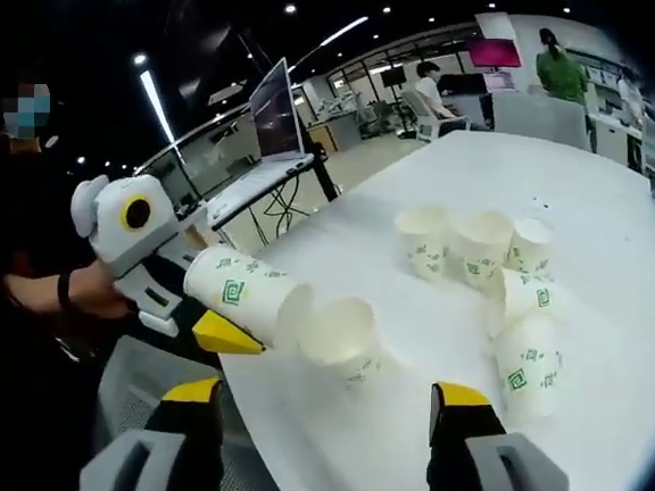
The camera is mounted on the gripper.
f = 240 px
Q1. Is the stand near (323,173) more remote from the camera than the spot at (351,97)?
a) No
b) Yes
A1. a

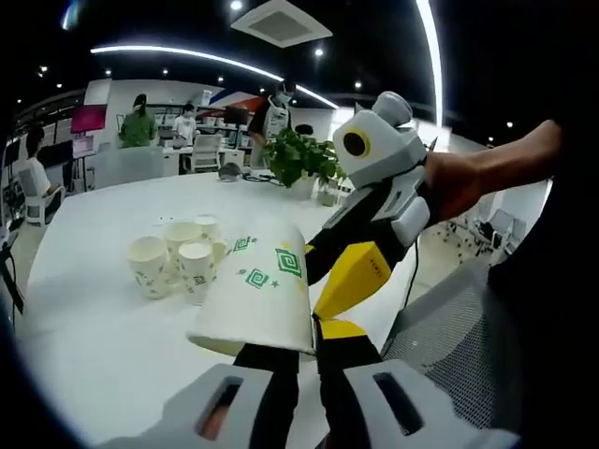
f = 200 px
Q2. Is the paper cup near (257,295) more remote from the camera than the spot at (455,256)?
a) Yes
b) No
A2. b

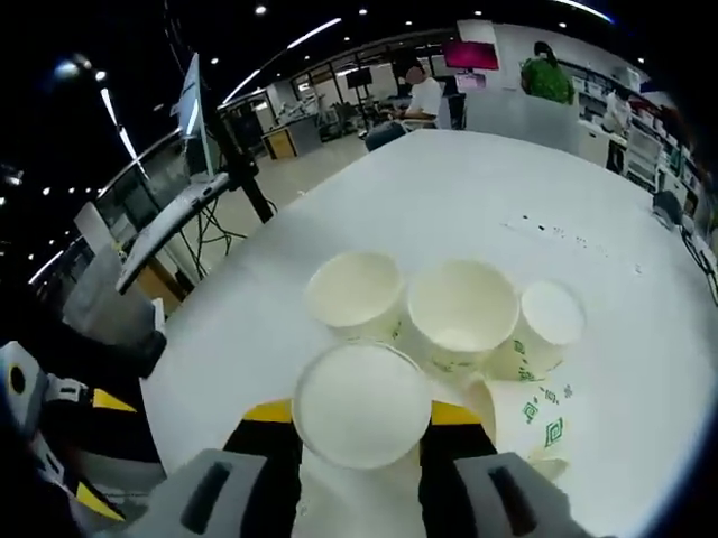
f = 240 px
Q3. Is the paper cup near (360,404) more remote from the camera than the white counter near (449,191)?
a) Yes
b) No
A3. b

